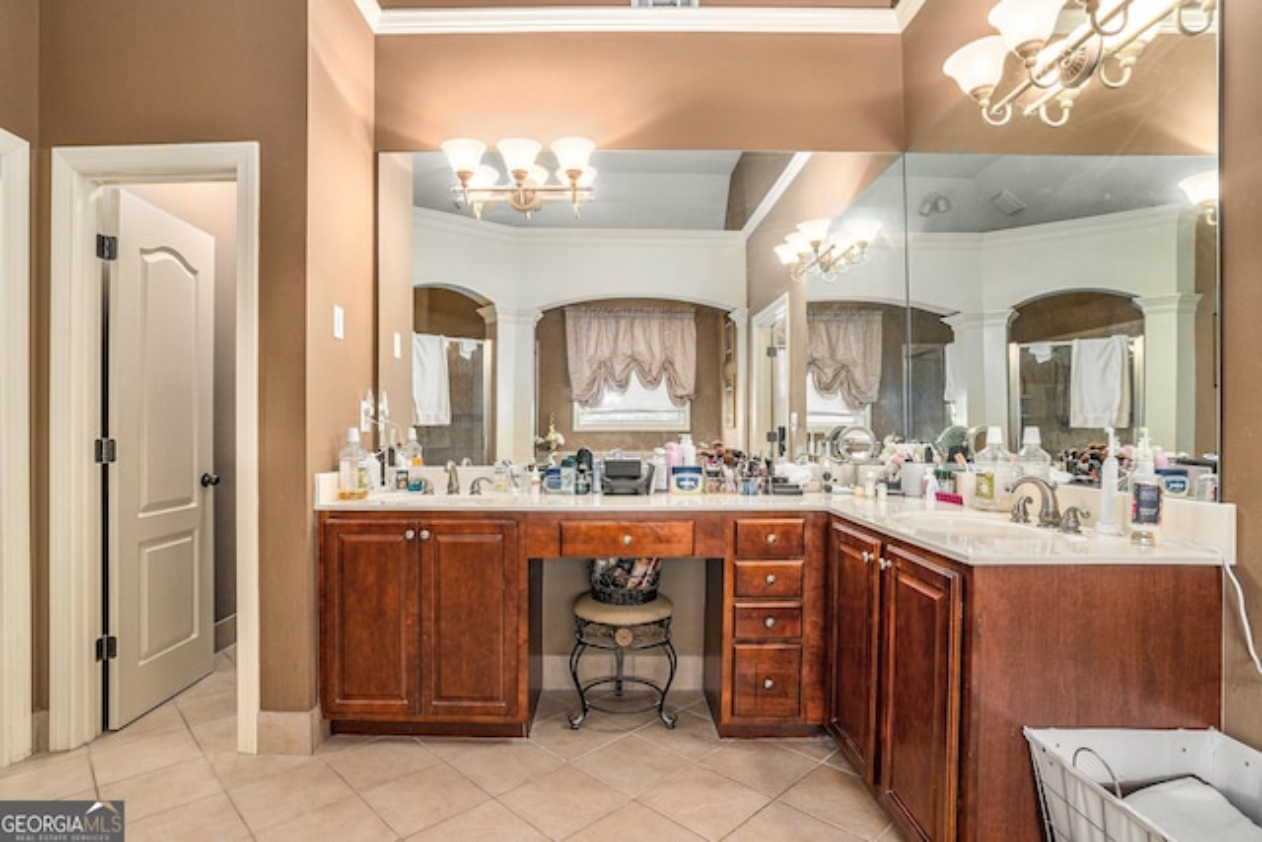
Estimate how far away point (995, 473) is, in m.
2.186
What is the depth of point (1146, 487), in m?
1.634
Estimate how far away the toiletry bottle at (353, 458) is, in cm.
246.1
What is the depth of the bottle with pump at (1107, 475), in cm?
173.3
